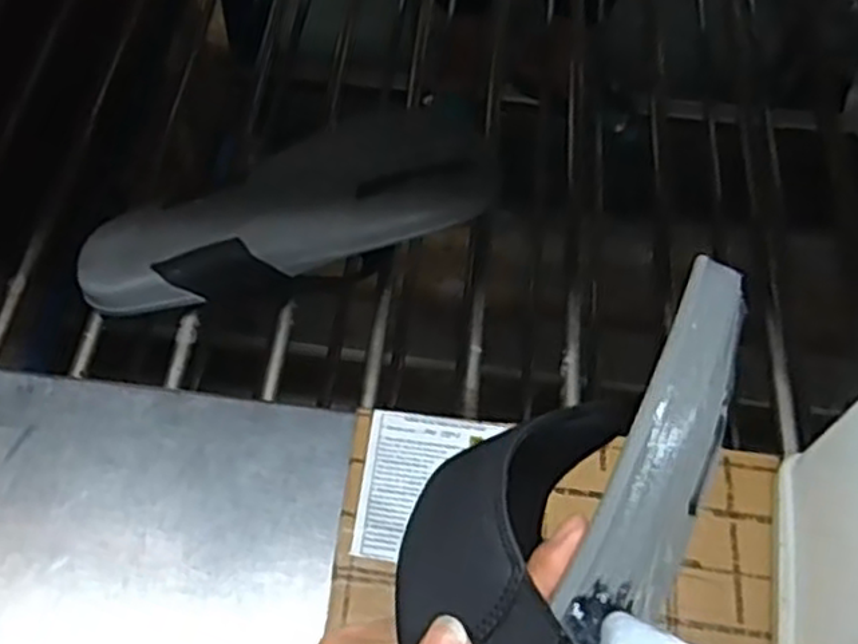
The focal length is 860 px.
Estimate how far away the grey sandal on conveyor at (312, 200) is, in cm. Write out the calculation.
Edge pixels: (76, 280), (489, 147)
True size ≈ 27.7 cm
Apparent size = √((489 − 76)² + (280 − 147)²) = 434 px
Distance = focal length × true size ÷ apparent size = 860 × 27.7 ÷ 434 = 54.9 cm
